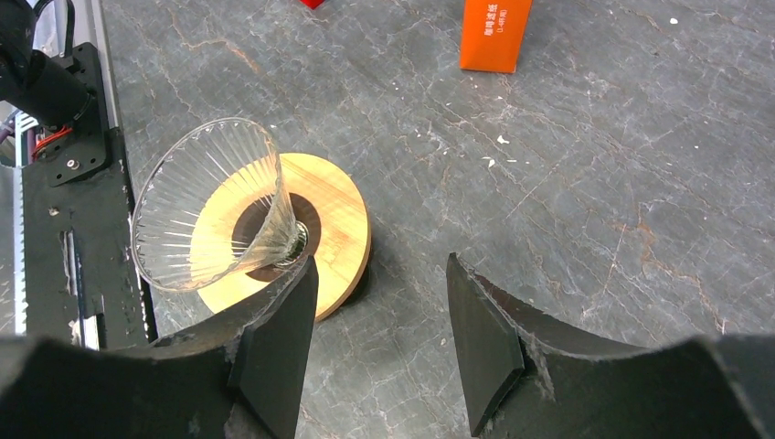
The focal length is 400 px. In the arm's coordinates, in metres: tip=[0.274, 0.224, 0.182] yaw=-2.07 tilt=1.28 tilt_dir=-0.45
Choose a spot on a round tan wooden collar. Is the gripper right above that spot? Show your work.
Round tan wooden collar: at (329, 208)
Spot straight below the gripper: (417, 325)
Error right in the picture ~ -0.047 m
Error up in the picture ~ 0.062 m
Picture right, in the arm's axes = (cos(yaw), sin(yaw)) = (cos(-2.07), sin(-2.07)) = (-0.479, -0.878)
Picture up, in the arm's axes = (-sin(yaw), cos(yaw)) = (0.878, -0.479)
Move = error right * picture right + error up * picture up = -0.047 * (-0.479, -0.878) + 0.062 * (0.878, -0.479) = (0.077, 0.012) m
Target = tip + move = (0.274, 0.224) + (0.077, 0.012) = (0.351, 0.236) m
Length of the move = sqrt(0.077**2 + 0.012**2) = 0.078 m
Lined up (within 0.02 m)? 0.078 >= 0.02, so no
